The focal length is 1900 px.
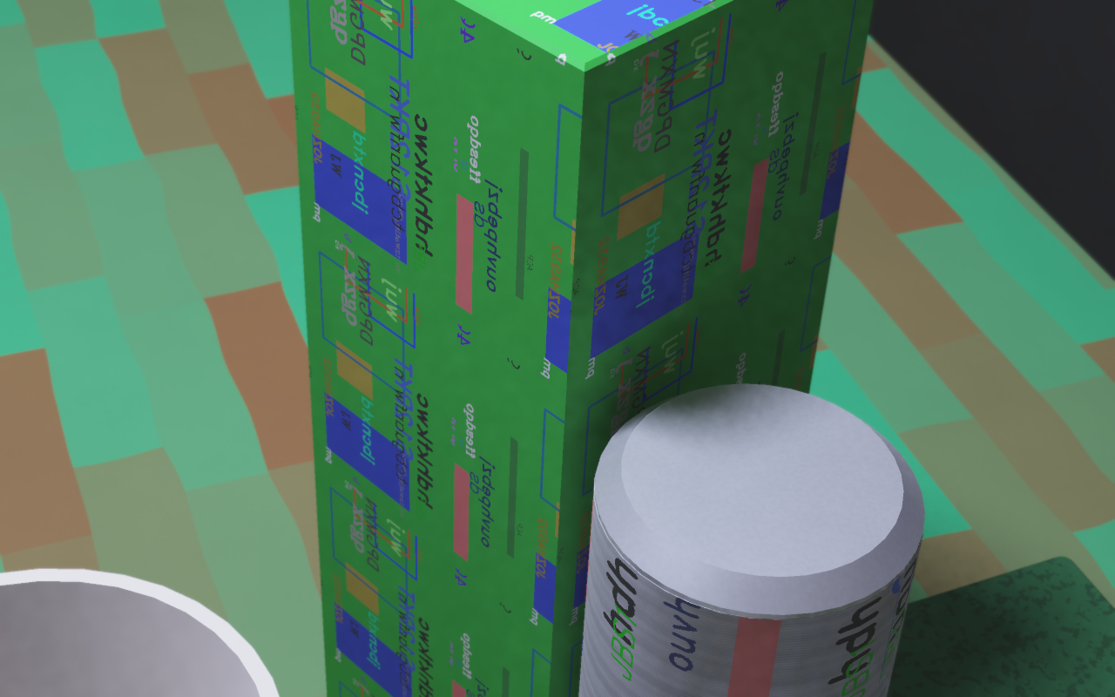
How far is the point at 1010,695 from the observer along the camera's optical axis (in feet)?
1.33

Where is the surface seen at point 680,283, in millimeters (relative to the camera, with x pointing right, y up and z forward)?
(21, 11, 320)

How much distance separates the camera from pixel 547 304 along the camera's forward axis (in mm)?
304

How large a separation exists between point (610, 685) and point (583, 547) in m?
0.03

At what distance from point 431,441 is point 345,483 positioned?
0.04 meters

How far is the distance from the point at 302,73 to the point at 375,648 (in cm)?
13.5

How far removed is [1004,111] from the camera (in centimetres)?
93.6

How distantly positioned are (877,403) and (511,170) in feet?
0.83

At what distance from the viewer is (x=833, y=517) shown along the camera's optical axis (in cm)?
29.5

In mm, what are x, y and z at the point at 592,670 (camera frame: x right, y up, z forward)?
(6, -54, 319)

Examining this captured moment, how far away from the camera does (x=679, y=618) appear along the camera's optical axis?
290 mm

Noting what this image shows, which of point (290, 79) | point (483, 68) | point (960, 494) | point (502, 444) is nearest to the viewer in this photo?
point (483, 68)

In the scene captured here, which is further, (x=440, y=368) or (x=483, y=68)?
(x=440, y=368)

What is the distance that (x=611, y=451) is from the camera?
1.011 feet

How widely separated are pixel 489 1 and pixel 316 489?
0.456ft

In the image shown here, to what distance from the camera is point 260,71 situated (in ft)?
2.12

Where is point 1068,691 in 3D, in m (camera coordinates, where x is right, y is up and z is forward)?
(0.110, -0.074, 0.408)

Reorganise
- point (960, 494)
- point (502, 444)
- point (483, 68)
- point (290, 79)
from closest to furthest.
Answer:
point (483, 68), point (502, 444), point (960, 494), point (290, 79)

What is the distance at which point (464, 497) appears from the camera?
0.35 meters

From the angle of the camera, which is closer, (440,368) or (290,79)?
(440,368)

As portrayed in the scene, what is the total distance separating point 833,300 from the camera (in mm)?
561

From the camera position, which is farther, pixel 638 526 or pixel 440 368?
pixel 440 368
